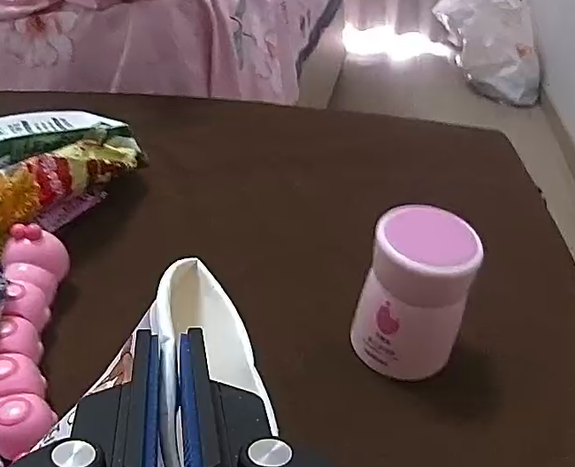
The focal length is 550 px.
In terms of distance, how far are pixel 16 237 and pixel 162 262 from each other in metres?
0.086

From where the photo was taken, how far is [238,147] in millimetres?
430

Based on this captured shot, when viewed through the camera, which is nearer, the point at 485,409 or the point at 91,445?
the point at 91,445

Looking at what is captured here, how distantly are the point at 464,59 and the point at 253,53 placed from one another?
4.200ft

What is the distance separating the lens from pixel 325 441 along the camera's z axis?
224 millimetres

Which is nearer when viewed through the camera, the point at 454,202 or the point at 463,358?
the point at 463,358

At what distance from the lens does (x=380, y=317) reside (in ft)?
0.804

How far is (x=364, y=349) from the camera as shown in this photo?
10.28 inches

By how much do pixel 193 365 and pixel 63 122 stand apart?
12.61 inches

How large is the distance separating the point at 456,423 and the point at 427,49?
6.976 feet

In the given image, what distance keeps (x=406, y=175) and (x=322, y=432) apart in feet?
0.784

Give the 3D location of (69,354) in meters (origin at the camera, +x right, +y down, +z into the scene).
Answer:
(-0.104, 0.060, 0.248)

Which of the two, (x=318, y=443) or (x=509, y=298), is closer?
(x=318, y=443)

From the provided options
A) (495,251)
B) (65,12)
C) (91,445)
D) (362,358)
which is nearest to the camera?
(91,445)

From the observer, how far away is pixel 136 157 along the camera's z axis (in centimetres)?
37.7

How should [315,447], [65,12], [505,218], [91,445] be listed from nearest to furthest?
[91,445], [315,447], [505,218], [65,12]

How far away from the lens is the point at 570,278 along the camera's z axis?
0.326m

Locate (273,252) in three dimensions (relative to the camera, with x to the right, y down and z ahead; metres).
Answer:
(-0.008, 0.011, 0.329)

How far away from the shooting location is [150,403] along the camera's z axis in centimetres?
9.0

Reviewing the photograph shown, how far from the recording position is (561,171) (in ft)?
4.422

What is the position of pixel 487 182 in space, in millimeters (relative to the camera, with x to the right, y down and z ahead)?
(162, -38, 417)

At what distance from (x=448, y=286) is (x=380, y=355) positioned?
5.1 cm

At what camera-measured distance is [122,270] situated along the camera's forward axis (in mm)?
303
